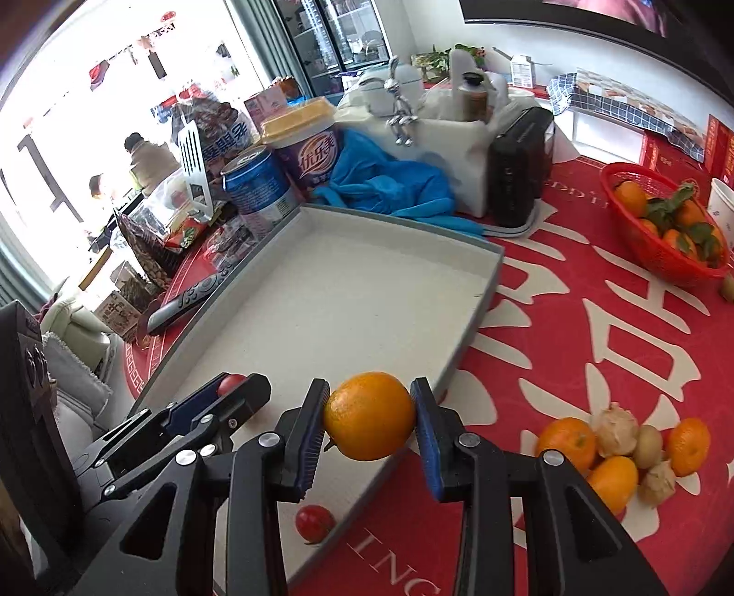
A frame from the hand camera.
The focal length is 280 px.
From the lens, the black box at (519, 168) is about 18 cm away.
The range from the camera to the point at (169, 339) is 28 cm.
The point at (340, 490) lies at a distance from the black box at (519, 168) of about 26 cm.
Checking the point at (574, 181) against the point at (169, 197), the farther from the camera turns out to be the point at (169, 197).
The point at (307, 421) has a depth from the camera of 9 cm.
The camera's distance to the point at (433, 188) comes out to 23 cm.
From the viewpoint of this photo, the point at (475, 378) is 17 cm away.
